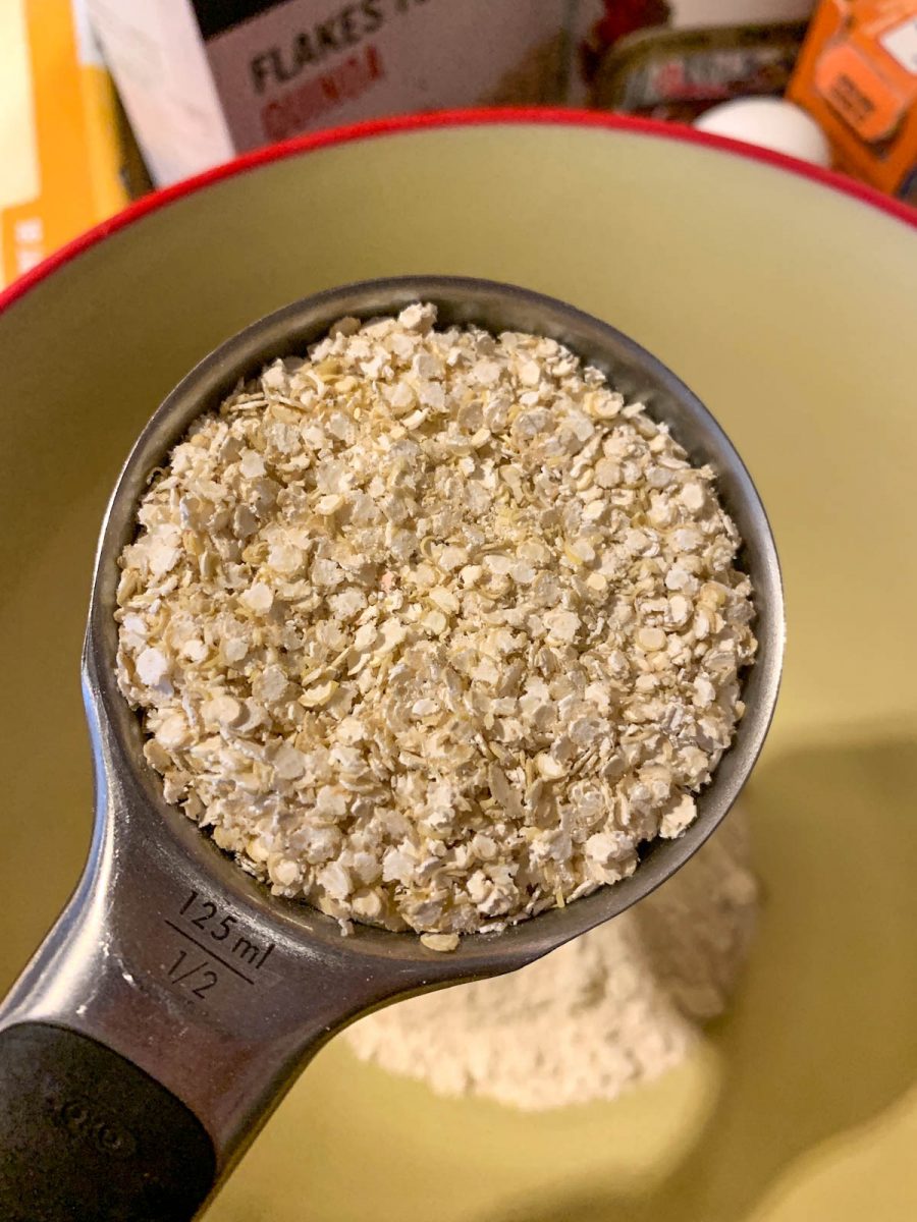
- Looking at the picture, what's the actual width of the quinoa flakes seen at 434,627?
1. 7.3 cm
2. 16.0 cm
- 1
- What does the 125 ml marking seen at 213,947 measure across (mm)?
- 12 mm.
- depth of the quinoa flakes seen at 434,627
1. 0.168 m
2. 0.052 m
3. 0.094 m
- 1
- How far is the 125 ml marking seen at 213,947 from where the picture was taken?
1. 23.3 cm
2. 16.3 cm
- 2
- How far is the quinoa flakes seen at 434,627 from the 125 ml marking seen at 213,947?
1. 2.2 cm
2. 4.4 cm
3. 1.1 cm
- 2
